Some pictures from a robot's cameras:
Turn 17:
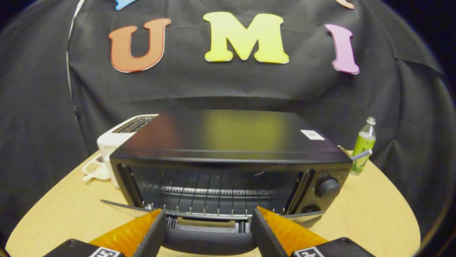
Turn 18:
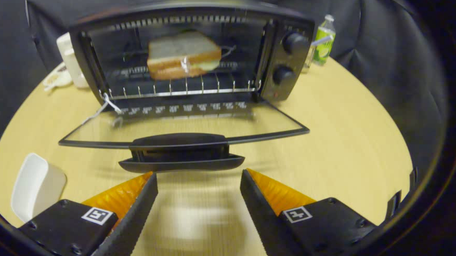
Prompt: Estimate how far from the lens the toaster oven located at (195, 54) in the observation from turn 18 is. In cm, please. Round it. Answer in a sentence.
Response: It's 21 cm away.

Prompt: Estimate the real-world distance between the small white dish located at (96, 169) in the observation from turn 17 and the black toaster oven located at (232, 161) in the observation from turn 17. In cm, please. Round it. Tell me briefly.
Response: Around 53 cm, point to point.

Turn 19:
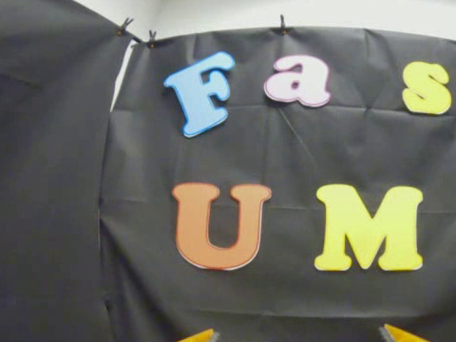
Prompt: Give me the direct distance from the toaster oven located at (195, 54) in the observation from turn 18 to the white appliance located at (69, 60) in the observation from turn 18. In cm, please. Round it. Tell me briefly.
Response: Estimated: 32 cm.

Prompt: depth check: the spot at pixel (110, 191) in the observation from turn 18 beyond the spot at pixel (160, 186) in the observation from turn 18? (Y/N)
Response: N

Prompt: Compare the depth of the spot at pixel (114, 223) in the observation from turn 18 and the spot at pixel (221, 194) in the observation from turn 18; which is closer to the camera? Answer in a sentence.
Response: The spot at pixel (114, 223) in the observation from turn 18 is nearer.

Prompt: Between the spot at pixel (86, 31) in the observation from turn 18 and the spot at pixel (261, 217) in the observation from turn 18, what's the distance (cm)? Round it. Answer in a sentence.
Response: The distance is about 28 cm.

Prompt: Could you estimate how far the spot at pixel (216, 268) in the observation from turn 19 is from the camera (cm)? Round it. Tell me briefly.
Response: Maybe 101 cm.

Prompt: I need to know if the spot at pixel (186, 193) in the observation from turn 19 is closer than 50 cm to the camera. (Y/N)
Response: N

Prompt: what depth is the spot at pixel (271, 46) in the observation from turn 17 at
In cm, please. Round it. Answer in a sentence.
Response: That's 69 cm.

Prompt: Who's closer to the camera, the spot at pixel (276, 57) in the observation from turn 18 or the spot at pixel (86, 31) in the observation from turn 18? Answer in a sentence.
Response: The nearer one is the spot at pixel (86, 31) in the observation from turn 18.

